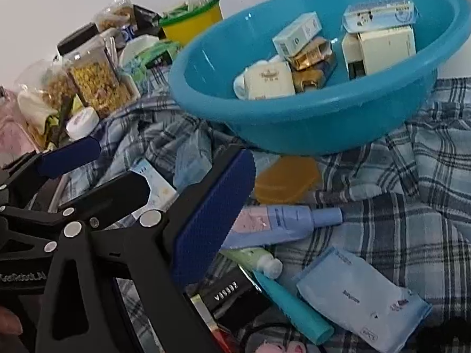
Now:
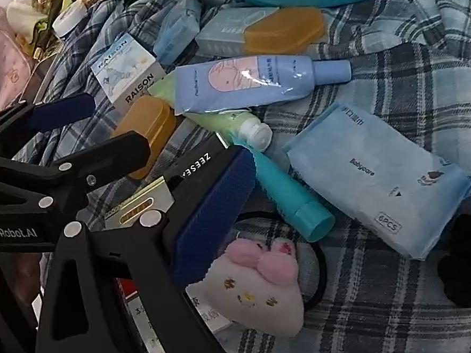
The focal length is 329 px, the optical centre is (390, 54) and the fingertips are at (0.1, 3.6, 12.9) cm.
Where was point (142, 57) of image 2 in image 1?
[163, 187]
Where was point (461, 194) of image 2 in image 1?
[420, 316]
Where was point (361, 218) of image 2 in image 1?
[351, 330]
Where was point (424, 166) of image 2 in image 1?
[395, 296]
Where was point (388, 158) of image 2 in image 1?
[369, 290]
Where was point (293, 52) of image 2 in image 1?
[295, 201]
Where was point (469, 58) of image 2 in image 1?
[436, 203]
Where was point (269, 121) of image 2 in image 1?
[279, 255]
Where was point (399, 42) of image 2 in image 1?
[380, 192]
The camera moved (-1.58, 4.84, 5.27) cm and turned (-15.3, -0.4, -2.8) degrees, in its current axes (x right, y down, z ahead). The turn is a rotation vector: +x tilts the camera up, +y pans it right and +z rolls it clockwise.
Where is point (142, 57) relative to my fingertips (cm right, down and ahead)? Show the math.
Same point in image 1: (163, 187)
Lens distortion: too large to triangulate
Depth by eye: about 22.4 cm
Right of the camera: about -21.3 cm
Down from the camera: about 0.3 cm
Offset = (right, down, depth) - fingertips = (-21.3, 0.3, 22.4) - (0.1, 3.6, 12.9) = (-21.4, -3.3, 9.5) cm
Between the fingers? no
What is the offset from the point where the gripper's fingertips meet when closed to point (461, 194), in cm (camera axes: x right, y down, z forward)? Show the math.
Same point in image 1: (420, 316)
Lens distortion: large, but it has little effect on this depth
With the camera's turn undone = (420, 316) rotated by (15.3, 0.4, 2.8) degrees = (409, 196)
Disparity in x = 409 - 461 = -52 px
Pixels from centre = 409 - 390 = 19 px
Depth = (focal length * move right - pixels from centre * move ahead) / disparity = (329 * (-1.58) - 19 * 5.27) / (-52) = (-519.82 - 100.13) / (-52) = -619.95 / (-52) = 11.9 cm
Right of the camera: about 2.8 cm
Down from the camera: about 5.5 cm
Offset = (right, down, depth) - fingertips = (2.8, 5.5, 11.9) - (0.1, 3.6, 12.9) = (2.7, 1.9, -1.0) cm
Between the fingers? maybe
